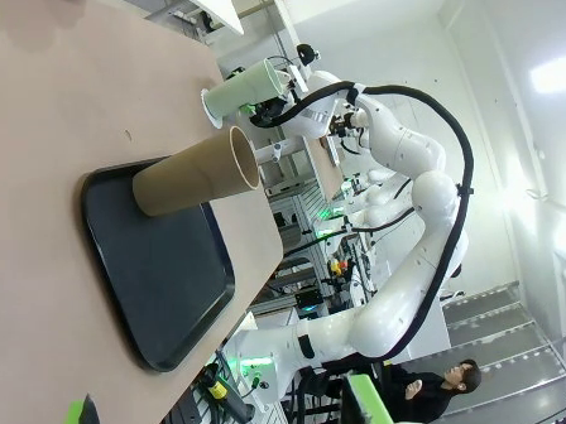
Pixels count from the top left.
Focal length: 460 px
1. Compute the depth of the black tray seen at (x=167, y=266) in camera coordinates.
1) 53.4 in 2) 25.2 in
2
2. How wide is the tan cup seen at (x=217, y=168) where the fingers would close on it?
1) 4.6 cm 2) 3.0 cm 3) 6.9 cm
3
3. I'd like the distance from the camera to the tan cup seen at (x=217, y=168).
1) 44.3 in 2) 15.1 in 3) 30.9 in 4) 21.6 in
4
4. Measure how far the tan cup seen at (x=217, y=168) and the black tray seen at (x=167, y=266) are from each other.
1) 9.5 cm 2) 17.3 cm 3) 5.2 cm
2
